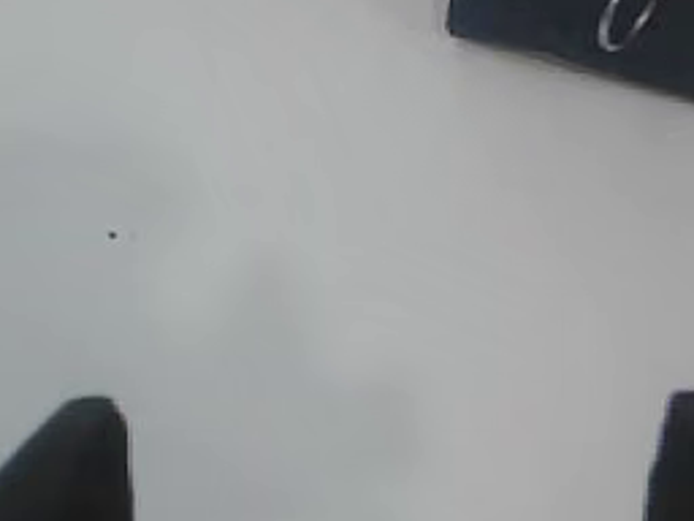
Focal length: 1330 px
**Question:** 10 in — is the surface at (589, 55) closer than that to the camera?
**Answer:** No.

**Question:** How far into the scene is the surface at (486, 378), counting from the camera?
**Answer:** Estimated at 353 mm.

